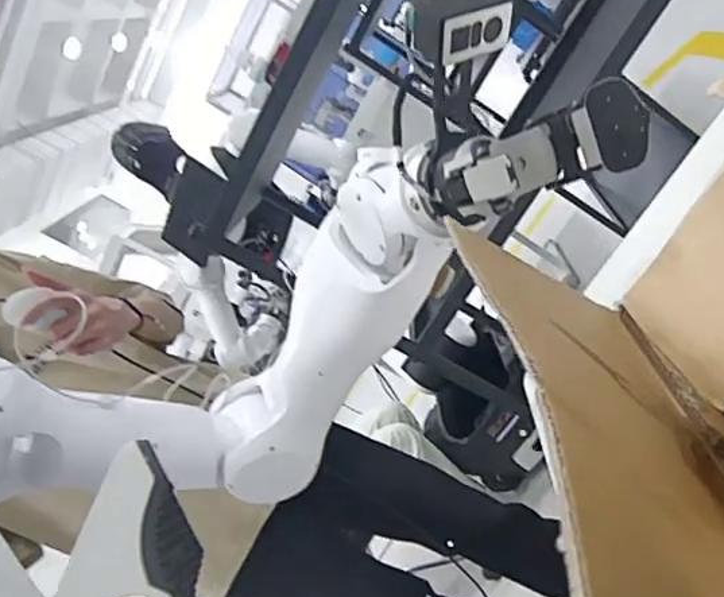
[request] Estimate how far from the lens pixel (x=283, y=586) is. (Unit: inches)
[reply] around 39.8 in
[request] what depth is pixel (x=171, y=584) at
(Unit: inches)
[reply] around 3.8 in
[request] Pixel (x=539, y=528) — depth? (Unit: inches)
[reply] around 46.6 in
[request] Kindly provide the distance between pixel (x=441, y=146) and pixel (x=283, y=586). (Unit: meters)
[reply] around 0.786 m
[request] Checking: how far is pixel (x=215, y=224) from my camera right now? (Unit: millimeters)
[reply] around 959 mm
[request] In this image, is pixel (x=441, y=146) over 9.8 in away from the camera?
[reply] yes
